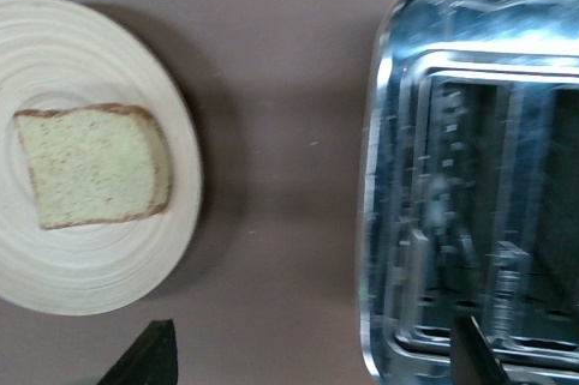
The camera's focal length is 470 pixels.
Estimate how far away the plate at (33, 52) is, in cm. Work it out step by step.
Physical size ≈ 29.6 cm
Edge pixels: (79, 5), (79, 314)
Apparent size = 314 - 5 = 309 px
Depth = focal length · physical size / apparent size = 470 · 29.6 / 309 = 45.0 cm
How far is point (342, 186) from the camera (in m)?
0.430
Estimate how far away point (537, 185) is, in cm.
23.0
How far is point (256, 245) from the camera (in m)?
0.458
